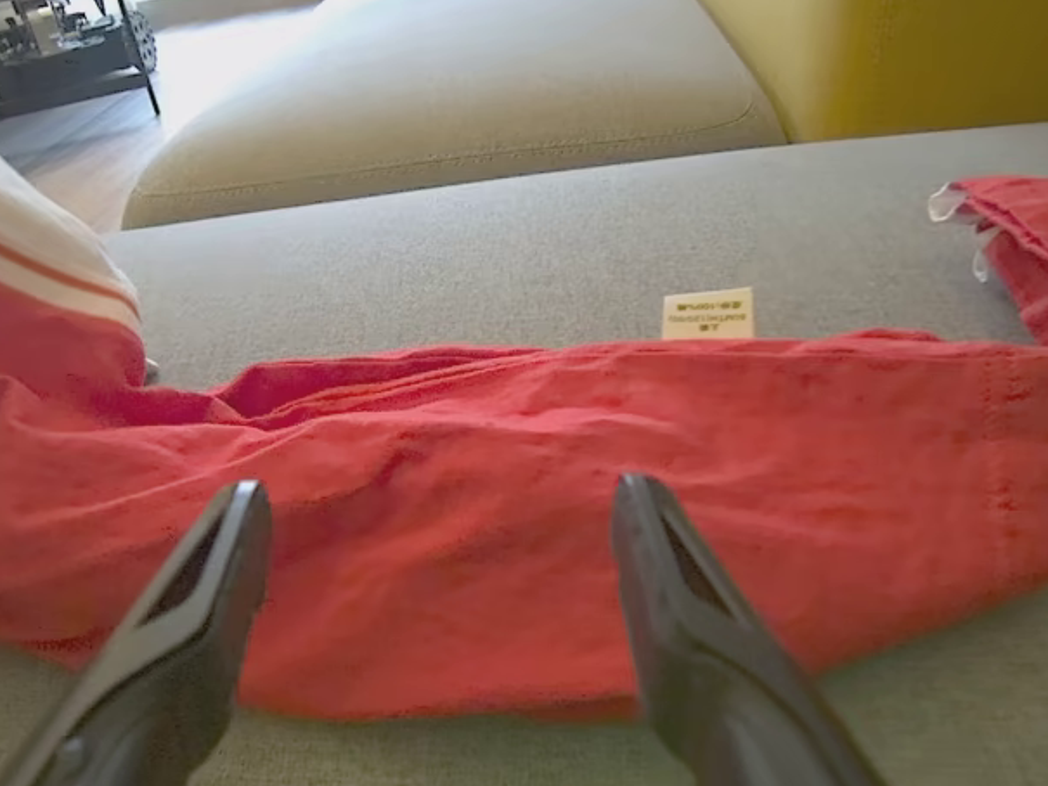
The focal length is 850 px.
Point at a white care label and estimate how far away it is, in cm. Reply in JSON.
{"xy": [705, 315], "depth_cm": 25.3}
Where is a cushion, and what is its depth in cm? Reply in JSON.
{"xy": [513, 56], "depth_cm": 77.1}
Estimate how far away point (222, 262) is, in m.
0.42
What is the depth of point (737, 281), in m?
0.32
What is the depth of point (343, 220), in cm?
45.3
